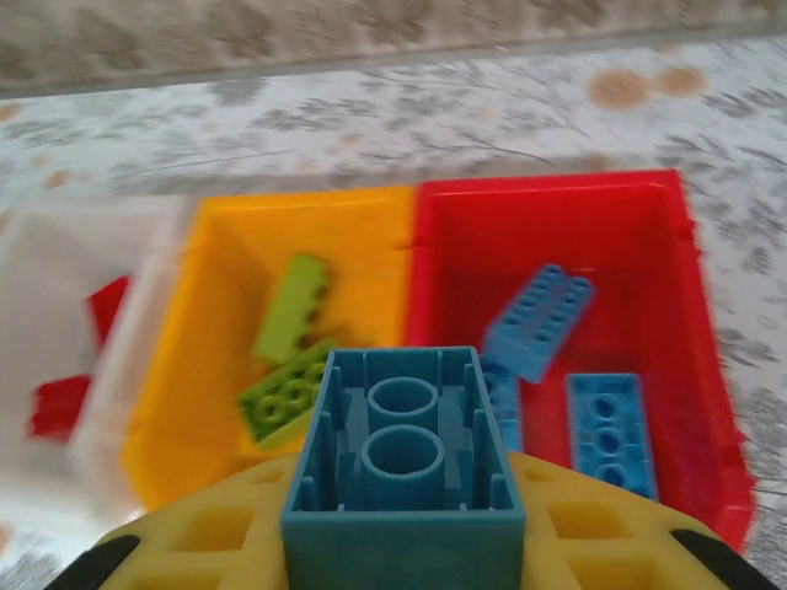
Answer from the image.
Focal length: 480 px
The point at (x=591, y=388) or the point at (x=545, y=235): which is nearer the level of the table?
The one that's lower is the point at (x=591, y=388).

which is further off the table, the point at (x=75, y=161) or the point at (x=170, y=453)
The one that's higher is the point at (x=170, y=453).

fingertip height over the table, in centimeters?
To bring its tips level with the table, the hand must descend 17 centimeters.

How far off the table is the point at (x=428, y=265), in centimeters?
Relative to the table, the height of the point at (x=428, y=265) is 8 centimeters.

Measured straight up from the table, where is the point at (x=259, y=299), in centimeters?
Measured up from the table, the point at (x=259, y=299) is at 2 centimeters.

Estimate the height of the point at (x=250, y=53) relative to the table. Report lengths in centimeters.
The point at (x=250, y=53) is 0 centimeters above the table.

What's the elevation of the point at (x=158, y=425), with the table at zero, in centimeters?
The point at (x=158, y=425) is 7 centimeters above the table.

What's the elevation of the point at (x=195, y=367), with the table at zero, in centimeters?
Measured up from the table, the point at (x=195, y=367) is at 6 centimeters.

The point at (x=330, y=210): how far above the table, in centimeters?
Measured up from the table, the point at (x=330, y=210) is at 7 centimeters.

